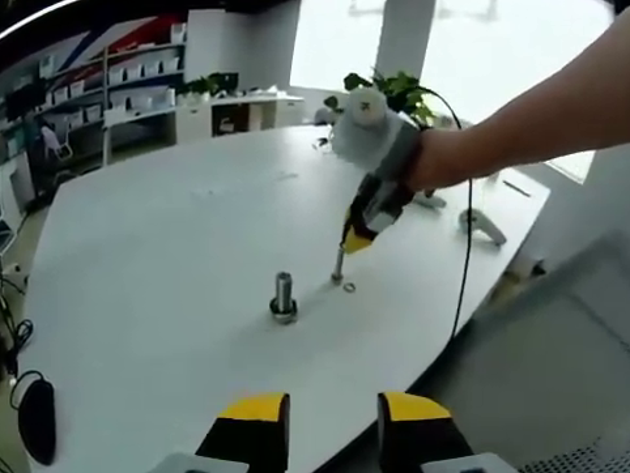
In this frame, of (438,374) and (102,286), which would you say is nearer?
(438,374)

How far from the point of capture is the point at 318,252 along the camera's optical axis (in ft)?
1.581

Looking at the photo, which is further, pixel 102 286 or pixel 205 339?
pixel 102 286

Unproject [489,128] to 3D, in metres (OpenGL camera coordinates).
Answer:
(0.155, 0.104, -0.203)

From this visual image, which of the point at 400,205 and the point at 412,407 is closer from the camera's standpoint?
the point at 412,407

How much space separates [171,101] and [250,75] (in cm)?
255.1

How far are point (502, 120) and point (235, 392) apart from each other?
1.250ft

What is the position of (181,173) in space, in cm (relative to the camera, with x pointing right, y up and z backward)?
(-41.6, 20.7, -78.0)

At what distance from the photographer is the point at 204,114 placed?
2756mm

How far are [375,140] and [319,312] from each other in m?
0.236

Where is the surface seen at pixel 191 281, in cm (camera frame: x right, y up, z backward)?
(-19.3, -6.5, -39.7)

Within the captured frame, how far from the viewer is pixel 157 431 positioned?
0.201 m

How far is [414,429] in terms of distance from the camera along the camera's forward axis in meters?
0.066

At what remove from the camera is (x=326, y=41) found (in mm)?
3368

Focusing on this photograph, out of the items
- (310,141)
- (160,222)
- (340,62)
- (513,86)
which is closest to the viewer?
(160,222)

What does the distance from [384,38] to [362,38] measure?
821 mm

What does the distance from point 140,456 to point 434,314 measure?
1.412 ft

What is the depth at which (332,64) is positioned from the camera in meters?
3.443

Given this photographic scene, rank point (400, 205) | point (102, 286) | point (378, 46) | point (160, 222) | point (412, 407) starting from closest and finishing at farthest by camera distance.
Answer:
point (412, 407)
point (400, 205)
point (102, 286)
point (160, 222)
point (378, 46)

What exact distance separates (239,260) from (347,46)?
3871 mm

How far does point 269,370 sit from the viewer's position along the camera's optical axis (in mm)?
286

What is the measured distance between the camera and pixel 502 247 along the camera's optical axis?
1.879ft

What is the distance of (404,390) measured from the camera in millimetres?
271
